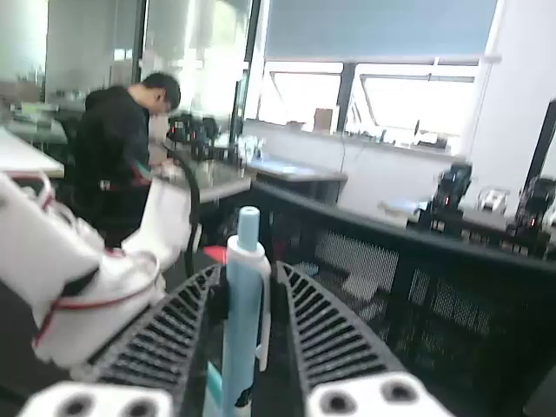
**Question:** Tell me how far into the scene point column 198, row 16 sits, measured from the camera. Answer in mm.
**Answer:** 2786 millimeters

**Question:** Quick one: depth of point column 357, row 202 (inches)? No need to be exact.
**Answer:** 103 inches

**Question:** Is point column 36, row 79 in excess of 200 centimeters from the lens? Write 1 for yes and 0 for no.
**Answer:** 1

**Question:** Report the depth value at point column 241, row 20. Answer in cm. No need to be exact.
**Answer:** 292 centimeters

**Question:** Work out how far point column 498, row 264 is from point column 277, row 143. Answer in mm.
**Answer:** 2521 millimeters

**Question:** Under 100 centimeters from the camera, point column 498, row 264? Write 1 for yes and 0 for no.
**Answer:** 1

